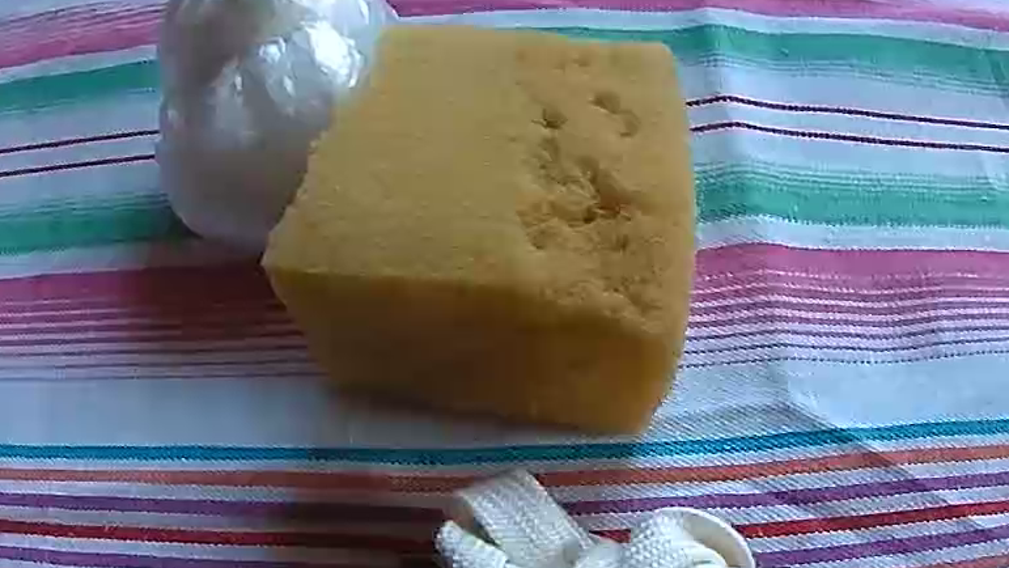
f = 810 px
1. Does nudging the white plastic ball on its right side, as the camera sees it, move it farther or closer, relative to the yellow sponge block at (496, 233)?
farther
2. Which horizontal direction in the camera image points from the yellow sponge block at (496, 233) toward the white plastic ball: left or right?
left
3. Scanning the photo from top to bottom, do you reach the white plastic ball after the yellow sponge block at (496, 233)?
no
